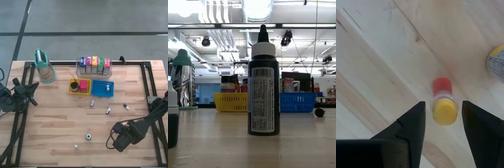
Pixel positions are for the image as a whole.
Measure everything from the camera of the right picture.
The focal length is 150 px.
Prompt: What distance is there between pixel 403,84 and the small bottle located at 443,107? Use a full sentence.
Response: As the crow flies, pixel 403,84 to the small bottle located at 443,107 is 7.3 cm.

Prompt: i need the depth for pixel 389,71
Use a full sentence.
Response: From the look of it, pixel 389,71 is 15.8 cm from the camera.

Prompt: Work out how far the small bottle located at 443,107 is from the camera's viewpoint. Use a full sentence.
Response: Measured from the camera, the small bottle located at 443,107 is 9.6 cm away.

Prompt: whats closer to the camera pixel 464,8 or pixel 403,84
Use a full sentence.
Response: Measured from the camera, the closer of pixel 464,8 and pixel 403,84 is pixel 464,8.

Prompt: For this image, determine the depth of pixel 382,65. Use a full sentence.
Response: The camera sees pixel 382,65 at a depth of 15.7 cm.

Prompt: What is the Euclidean distance between pixel 464,8 and pixel 382,65? Use a full sentence.
Response: A straight line from pixel 464,8 to pixel 382,65 would be 9.5 cm long.

Prompt: What's the depth of pixel 490,48 in this frame? Use a full sentence.
Response: From the viewpoint of this photo, pixel 490,48 is 14.0 cm away.

